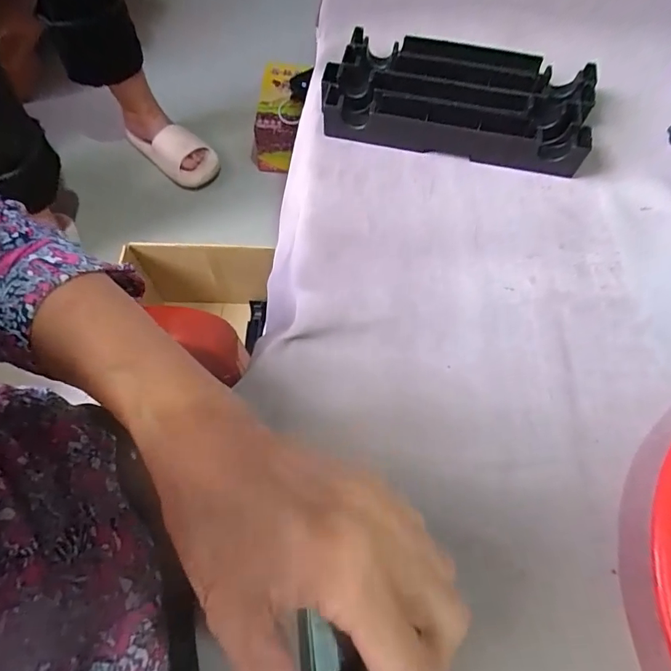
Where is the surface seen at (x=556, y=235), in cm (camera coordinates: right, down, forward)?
(16.0, -7.2, 33.6)

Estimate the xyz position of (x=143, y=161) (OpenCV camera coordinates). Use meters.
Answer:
(-0.426, -0.386, 1.029)

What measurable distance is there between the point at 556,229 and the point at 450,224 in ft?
0.253

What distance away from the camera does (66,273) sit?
0.791ft

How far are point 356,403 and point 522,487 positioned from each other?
0.103 meters

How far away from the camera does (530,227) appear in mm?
339

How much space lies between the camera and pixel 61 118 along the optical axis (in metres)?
1.063

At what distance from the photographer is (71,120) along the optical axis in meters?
1.059

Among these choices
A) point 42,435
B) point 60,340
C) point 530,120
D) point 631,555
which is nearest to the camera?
point 60,340

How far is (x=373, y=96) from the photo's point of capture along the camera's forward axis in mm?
359

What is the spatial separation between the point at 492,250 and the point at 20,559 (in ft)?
1.070

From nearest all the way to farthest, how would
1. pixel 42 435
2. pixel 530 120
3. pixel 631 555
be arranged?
pixel 631 555
pixel 42 435
pixel 530 120

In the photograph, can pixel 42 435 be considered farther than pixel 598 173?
No

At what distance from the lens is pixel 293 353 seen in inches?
11.40

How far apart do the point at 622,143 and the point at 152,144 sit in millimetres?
923

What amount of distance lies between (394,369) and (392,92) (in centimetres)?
22.4

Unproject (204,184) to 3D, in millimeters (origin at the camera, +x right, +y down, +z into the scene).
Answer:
(-288, -333, 1021)

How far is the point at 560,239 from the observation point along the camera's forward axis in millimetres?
334

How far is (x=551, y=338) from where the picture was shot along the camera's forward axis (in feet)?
0.981

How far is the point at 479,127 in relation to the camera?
344 millimetres

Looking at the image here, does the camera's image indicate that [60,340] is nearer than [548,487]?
Yes

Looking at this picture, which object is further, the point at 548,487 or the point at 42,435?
the point at 42,435

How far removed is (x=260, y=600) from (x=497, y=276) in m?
0.251
